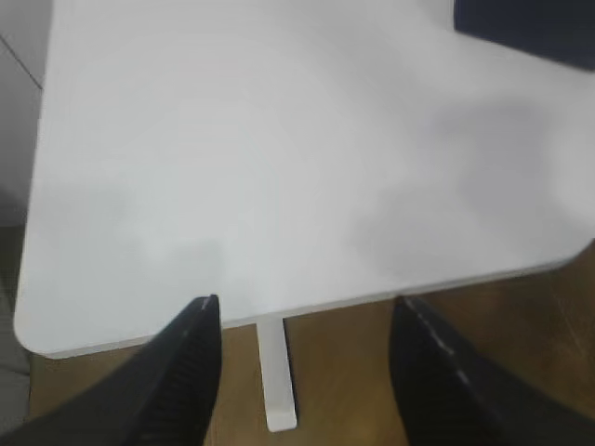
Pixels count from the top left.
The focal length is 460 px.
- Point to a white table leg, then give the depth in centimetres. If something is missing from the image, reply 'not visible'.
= (x=276, y=376), 100.1 centimetres
